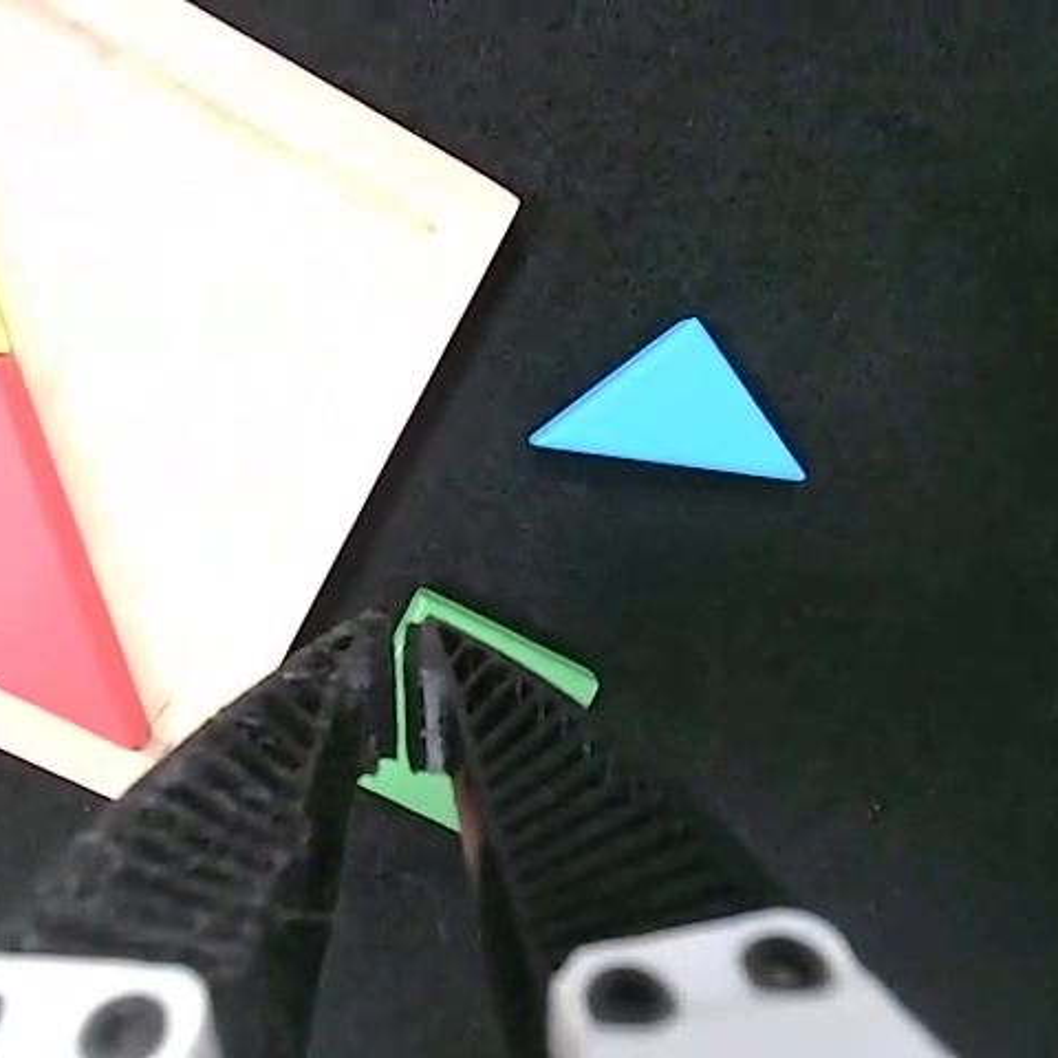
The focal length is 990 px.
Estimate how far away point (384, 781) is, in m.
0.174
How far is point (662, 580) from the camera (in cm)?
17.8
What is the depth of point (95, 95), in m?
0.157
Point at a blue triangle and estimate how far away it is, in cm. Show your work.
Location: (679, 408)
Edges: (666, 464), (685, 320)
Size in pixels = sqrt((685 - 666)**2 + (464 - 320)**2) = 145 px
Physical size ~ 2.4 cm
Distance = focal length * physical size / size in pixels = 990 * 2.4 / 145 = 16.4 cm
